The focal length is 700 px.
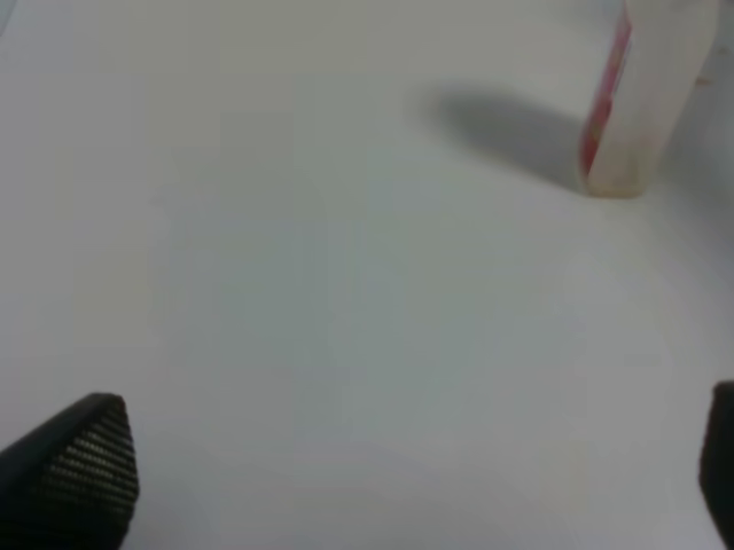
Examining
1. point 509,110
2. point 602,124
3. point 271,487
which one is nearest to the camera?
point 271,487

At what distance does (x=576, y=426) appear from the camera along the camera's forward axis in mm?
353

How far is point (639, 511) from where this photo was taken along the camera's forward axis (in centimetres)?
32.6

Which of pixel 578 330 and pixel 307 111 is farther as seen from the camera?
pixel 307 111

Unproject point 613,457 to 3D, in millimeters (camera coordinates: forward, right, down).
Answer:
(343, 120, 91)

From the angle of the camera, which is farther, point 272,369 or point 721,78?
point 721,78

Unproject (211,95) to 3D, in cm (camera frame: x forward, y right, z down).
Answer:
(51.6, -11.4, -12.9)

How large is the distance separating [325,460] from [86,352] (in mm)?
147

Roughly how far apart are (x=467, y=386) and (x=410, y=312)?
5.6cm

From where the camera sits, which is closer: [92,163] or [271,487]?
[271,487]

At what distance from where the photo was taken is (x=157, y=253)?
1.395 feet

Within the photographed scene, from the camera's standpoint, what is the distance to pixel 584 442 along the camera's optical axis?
34.8 cm

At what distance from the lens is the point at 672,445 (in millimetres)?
346

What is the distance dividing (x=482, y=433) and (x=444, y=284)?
0.311 ft

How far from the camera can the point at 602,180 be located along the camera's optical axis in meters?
0.445

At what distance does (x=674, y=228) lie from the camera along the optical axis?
0.436 m

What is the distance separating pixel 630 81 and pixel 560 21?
0.715 feet

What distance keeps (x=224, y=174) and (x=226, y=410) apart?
174 mm

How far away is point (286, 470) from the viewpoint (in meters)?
0.340

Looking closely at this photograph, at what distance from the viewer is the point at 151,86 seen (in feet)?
1.716

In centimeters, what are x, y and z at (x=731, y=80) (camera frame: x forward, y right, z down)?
(52.7, 27.3, -14.3)

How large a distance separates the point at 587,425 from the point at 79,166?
357mm

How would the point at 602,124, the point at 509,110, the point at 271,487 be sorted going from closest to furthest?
the point at 271,487
the point at 602,124
the point at 509,110
